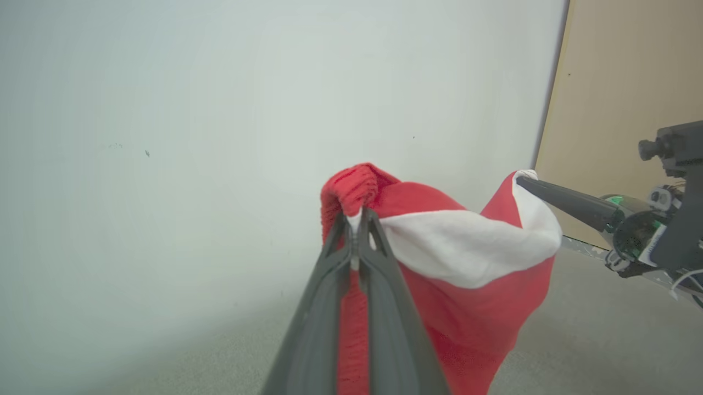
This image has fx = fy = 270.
1. Is point (143, 158) more distant from the camera than 80 cm?
no
2. What's the distance from my viewpoint to point (73, 249), in cm?
36.9
3. How far is point (155, 127) from where the picture was taken, in cm?
39.0
4. Check whether the distance from the camera to point (268, 243) exceeds 100 cm.
no
5. Depth estimate for point (297, 225), please. (Unit: cm)
59.0
6. What's the depth of point (541, 342) in this frame, in cm?
37.5
